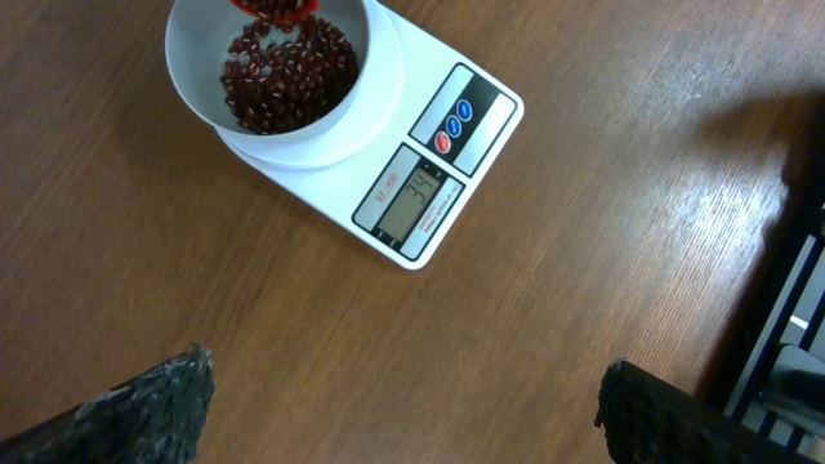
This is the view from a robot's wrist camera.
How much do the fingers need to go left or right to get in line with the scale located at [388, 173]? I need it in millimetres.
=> Left: 17 millimetres
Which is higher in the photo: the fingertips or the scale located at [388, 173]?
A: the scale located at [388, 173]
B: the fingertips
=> A
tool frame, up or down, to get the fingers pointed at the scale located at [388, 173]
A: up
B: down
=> B
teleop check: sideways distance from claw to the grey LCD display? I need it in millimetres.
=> Right: 7 millimetres
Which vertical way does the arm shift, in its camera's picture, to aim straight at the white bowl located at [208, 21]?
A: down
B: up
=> B
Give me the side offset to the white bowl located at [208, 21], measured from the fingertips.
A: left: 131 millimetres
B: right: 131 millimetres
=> A
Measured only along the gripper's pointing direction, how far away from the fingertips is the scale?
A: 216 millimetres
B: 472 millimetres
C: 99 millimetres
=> A
